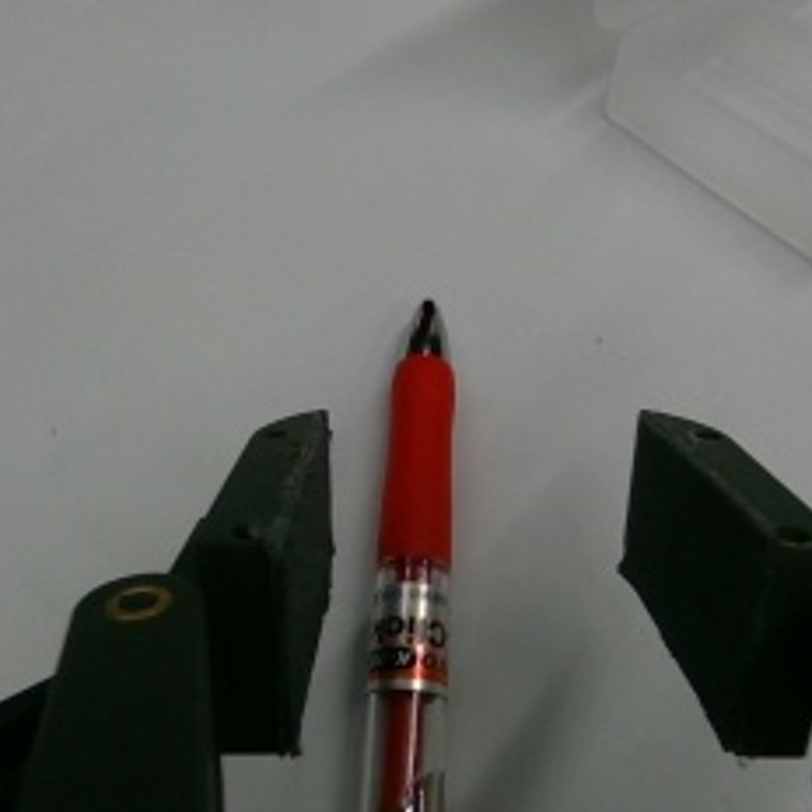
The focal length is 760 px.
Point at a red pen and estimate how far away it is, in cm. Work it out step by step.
Location: (404, 684)
Opposite edges: (379, 570), (449, 570)
Span in pixels = 449 − 379 = 70 px
Real span ≈ 1.1 cm
Distance from the camera = focal length × real span / span in pixels = 760 × 1.1 / 70 = 11.9 cm
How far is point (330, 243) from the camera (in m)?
0.169
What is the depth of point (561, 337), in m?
0.157
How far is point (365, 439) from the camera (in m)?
0.143
